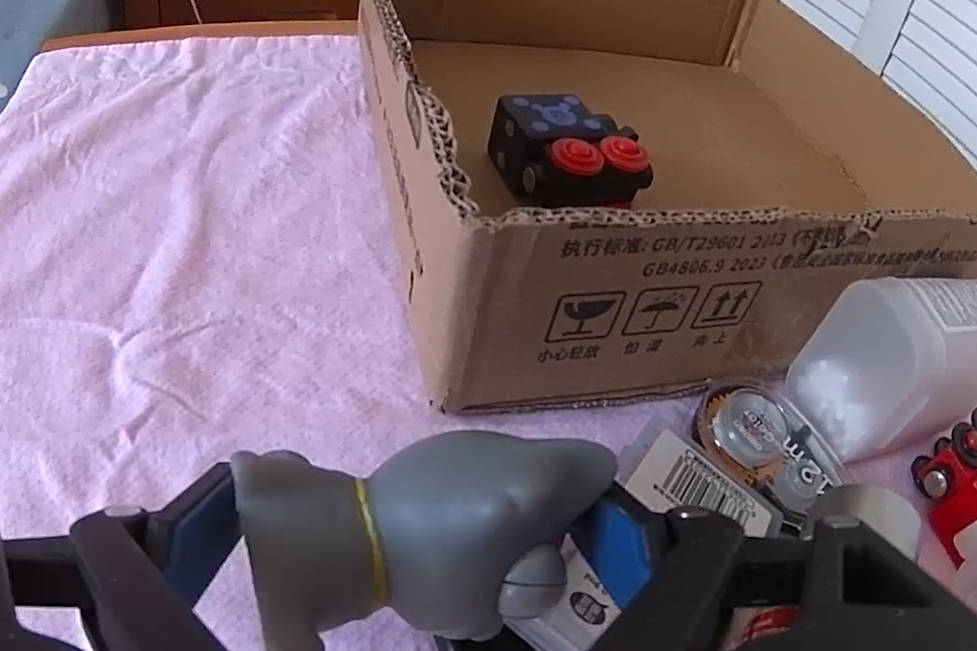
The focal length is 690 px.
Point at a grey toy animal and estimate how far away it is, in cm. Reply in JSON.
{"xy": [450, 537], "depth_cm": 11.5}
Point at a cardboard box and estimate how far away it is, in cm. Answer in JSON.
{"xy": [801, 180], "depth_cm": 30.6}
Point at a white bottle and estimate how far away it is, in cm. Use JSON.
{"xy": [905, 356], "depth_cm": 17.3}
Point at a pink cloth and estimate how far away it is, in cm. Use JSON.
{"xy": [162, 280], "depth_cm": 23.8}
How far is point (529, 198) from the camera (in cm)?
25.5
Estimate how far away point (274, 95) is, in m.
0.332
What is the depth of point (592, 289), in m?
0.176
